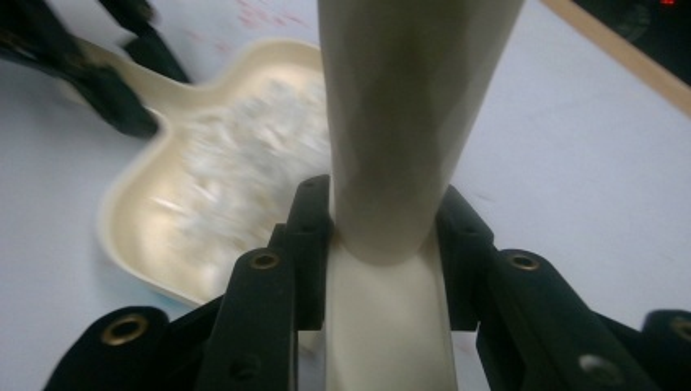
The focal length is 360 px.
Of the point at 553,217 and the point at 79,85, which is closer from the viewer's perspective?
the point at 79,85

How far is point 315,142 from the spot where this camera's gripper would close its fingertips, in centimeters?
10.8

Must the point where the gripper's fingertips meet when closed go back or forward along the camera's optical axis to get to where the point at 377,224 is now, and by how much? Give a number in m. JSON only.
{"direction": "back", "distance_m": 0.037}

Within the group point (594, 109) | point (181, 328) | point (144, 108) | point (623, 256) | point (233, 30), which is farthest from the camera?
point (594, 109)

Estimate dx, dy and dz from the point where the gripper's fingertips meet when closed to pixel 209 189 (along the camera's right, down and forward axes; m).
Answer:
(-0.078, -0.009, 0.068)

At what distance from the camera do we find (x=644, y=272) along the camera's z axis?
0.200 m

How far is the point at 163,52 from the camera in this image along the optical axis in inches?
7.56

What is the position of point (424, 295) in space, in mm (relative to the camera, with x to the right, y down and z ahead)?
(18, 22, 79)

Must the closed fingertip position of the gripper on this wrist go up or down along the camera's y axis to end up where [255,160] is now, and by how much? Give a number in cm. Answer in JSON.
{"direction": "up", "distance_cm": 2.6}

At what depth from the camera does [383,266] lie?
0.277 feet

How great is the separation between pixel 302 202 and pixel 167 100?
15.3 centimetres

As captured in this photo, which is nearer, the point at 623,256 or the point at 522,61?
the point at 623,256

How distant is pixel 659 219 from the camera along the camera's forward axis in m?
0.226

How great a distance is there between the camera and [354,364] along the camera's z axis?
7.1 centimetres

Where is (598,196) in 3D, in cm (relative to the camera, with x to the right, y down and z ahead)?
(16.5, 0.1, 22.8)

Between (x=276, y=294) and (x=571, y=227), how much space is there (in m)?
0.206

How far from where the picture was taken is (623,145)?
0.262m

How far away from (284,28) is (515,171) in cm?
19.5

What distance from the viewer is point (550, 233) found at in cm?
20.3

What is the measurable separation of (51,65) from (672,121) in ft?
1.375

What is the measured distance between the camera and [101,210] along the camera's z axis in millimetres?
164

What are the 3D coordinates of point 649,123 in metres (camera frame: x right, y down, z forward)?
(0.247, -0.059, 0.285)

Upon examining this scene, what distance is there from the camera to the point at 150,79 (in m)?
0.192

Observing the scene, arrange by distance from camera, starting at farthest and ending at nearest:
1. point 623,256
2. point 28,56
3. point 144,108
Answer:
1. point 623,256
2. point 144,108
3. point 28,56

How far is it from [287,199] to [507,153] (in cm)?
14.9

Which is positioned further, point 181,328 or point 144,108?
point 144,108
